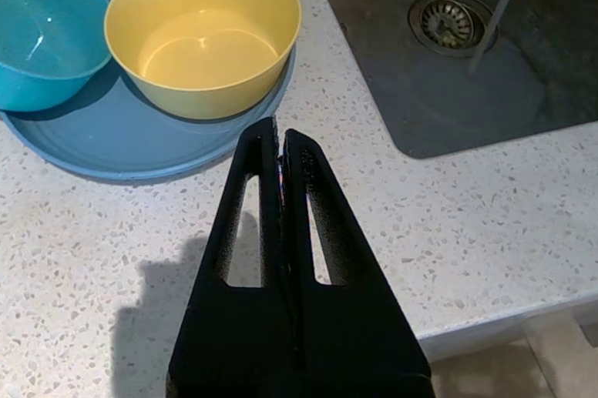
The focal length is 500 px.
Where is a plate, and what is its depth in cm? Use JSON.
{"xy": [106, 135], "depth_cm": 31.5}
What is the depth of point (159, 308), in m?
0.273
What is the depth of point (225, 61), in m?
0.337
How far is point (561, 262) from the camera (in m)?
0.284
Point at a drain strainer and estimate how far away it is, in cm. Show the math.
Position in the image: (449, 15)
Opposite edges: (410, 6), (482, 36)
Size in the image = √((482 − 410)² + (36 − 6)²) = 78 px
True size ≈ 9.1 cm
Distance from the camera = focal length × true size ÷ size in the image = 500 × 9.1 ÷ 78 = 58.3 cm
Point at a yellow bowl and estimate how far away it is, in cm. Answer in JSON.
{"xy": [203, 15], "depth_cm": 34.8}
